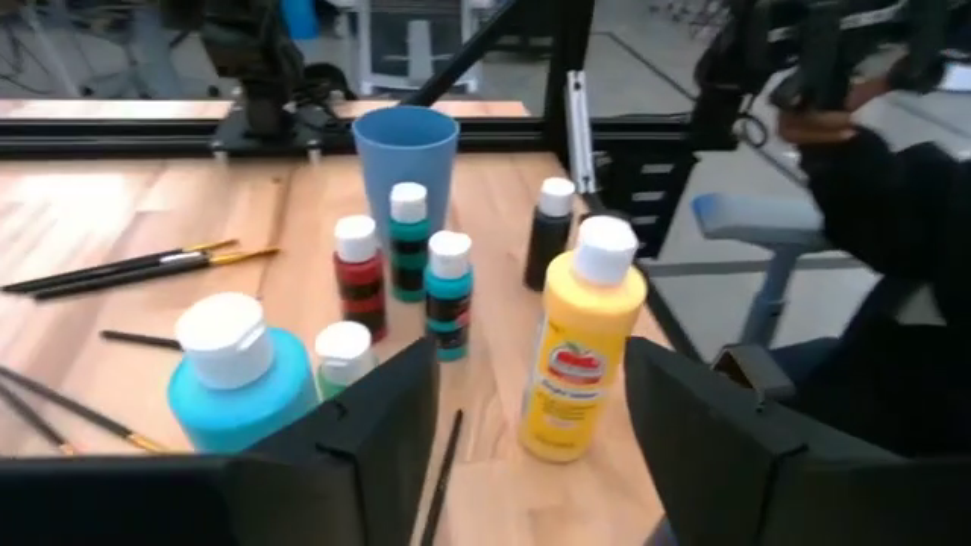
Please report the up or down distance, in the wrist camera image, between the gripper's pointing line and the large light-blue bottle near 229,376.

Looks like 3.5 cm down.

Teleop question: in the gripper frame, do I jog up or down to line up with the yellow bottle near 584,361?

It's down.

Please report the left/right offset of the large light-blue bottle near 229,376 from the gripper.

10.0 cm left, more or less.

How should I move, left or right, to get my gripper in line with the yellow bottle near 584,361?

Right, that's it.

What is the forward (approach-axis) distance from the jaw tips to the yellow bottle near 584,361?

The yellow bottle near 584,361: 12.3 cm.

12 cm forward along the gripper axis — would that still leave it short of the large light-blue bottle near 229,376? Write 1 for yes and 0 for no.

0

